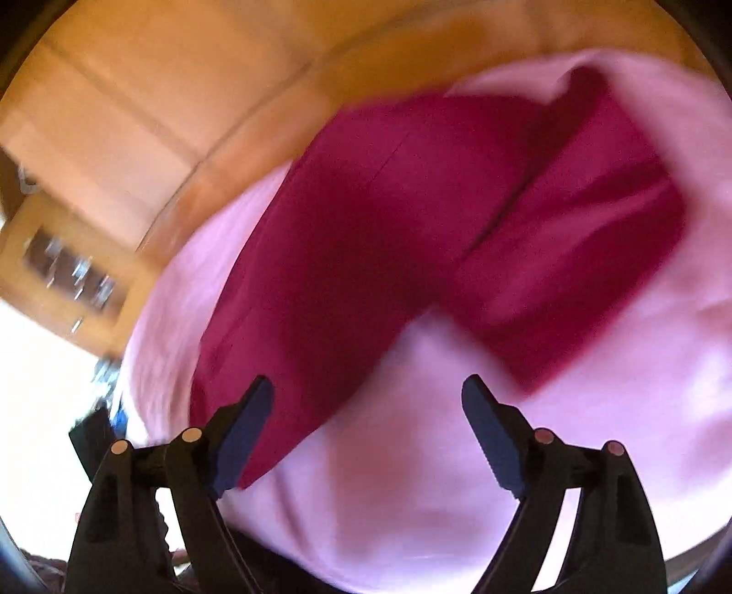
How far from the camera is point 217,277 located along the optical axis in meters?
0.418

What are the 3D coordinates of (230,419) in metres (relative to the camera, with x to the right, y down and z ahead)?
(-0.045, 0.037, 0.082)

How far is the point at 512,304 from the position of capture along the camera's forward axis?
0.509 feet

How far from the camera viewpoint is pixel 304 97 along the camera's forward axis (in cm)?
40.4

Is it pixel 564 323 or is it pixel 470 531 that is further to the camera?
pixel 564 323

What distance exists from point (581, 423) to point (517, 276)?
97mm

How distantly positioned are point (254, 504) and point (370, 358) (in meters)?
0.158

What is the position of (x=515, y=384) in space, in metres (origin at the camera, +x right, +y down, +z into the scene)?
(0.084, 0.042, 0.136)

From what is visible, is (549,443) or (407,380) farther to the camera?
(407,380)

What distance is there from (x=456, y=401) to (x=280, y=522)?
15.7 cm

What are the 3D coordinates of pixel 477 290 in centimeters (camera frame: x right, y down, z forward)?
(7.2, -1.3, 17.0)

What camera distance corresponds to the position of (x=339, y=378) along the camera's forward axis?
0.633 ft

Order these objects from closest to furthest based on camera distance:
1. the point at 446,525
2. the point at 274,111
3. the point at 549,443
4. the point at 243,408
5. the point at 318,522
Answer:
1. the point at 549,443
2. the point at 243,408
3. the point at 446,525
4. the point at 318,522
5. the point at 274,111

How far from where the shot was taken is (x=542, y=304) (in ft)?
0.473

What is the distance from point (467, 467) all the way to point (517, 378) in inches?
2.22

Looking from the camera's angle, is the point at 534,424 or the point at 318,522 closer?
the point at 534,424

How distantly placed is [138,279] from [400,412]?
8.556 feet

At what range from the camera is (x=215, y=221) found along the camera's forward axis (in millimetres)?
602

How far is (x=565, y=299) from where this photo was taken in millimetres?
137

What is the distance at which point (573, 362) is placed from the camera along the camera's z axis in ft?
0.396

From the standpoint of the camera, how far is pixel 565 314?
0.133 metres

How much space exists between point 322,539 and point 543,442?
0.159 metres

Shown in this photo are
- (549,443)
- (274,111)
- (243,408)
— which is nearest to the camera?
(549,443)
